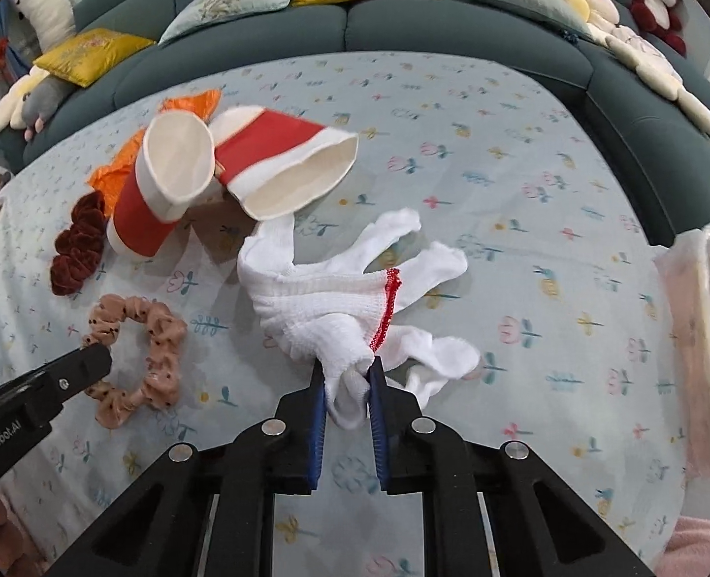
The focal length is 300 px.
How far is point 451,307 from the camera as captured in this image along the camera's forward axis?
0.490ft

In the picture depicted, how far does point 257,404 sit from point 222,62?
0.798 meters

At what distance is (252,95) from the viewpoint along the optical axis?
26.0 cm

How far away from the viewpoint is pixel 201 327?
5.99 inches

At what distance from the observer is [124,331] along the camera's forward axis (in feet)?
0.502

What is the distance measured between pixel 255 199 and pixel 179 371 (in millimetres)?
101

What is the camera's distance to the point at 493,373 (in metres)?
0.133

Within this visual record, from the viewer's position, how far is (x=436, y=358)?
0.420ft

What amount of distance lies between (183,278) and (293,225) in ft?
0.248

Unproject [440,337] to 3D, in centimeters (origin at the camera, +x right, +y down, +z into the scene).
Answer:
(4.0, 2.3, 13.6)

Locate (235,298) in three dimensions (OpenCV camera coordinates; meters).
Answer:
(-0.065, 0.005, 0.159)

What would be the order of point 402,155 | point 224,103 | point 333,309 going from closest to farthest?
1. point 333,309
2. point 402,155
3. point 224,103

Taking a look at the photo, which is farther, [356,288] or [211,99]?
[211,99]

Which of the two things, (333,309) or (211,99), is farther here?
(211,99)

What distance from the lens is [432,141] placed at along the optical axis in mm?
206

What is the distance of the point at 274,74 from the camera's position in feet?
0.919

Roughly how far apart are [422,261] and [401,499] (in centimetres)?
11.4

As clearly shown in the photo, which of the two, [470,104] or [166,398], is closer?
[166,398]

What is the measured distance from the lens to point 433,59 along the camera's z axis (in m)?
0.282

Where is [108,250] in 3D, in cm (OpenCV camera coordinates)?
(-19.6, -3.1, 18.4)

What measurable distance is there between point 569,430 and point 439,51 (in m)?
0.769

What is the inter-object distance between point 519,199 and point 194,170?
20.0 centimetres

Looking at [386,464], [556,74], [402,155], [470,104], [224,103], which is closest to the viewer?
[386,464]
